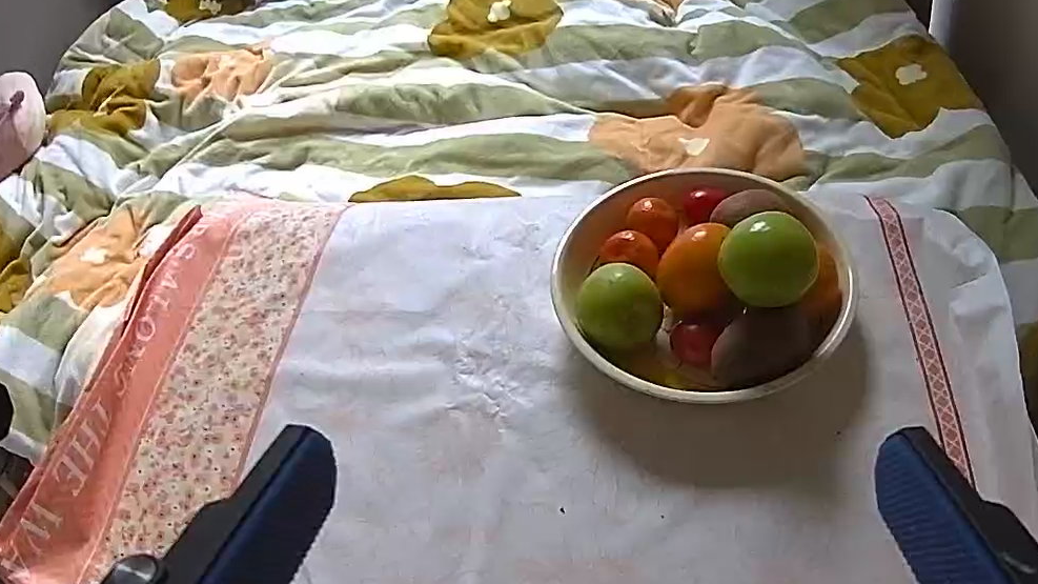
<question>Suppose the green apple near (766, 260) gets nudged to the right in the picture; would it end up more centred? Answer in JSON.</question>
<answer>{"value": "no"}</answer>
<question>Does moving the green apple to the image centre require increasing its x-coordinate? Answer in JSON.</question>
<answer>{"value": "no"}</answer>
